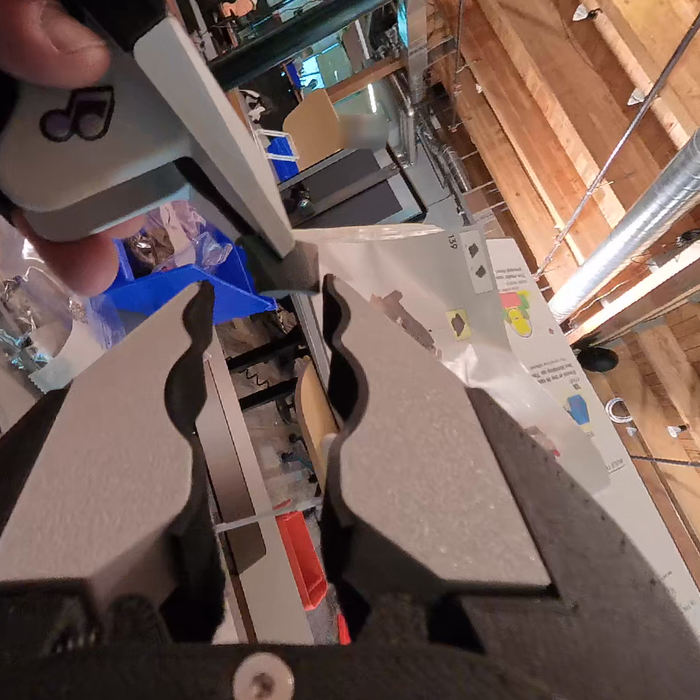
What distance separates the surface at [305, 631] from the camera, in cm? Return JSON. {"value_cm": 62}
Is the gap between the camera and the surface at [611, 183] smaller than 630 cm? Return JSON. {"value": true}
From where the camera stands, is the surface at [485, 282] or the surface at [634, 244] closer? Return JSON. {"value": "surface at [485, 282]"}
How far is the surface at [363, 477] from me, looking through this camera, in cm? Return JSON. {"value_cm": 8}
closer to camera: the surface at [646, 201] or the surface at [403, 279]? Return JSON. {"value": "surface at [403, 279]"}
